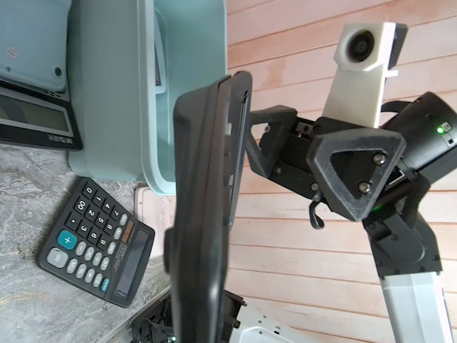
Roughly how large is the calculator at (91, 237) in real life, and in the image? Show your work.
Physical span ~ 14.1 cm
Opposite edges: (57, 219), (146, 266)
Apparent span = sqrt((146 - 57)**2 + (266 - 219)**2) = 101 px
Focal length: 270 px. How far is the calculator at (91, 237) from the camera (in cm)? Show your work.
Depth = focal length * physical span / apparent span = 270 * 14.1 / 101 = 37.7 cm
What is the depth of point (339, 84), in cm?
22.3
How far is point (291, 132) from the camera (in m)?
0.255
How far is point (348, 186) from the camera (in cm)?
19.7
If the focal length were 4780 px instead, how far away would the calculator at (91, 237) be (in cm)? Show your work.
Depth = focal length * physical span / apparent span = 4780 * 14.1 / 101 = 667.3 cm
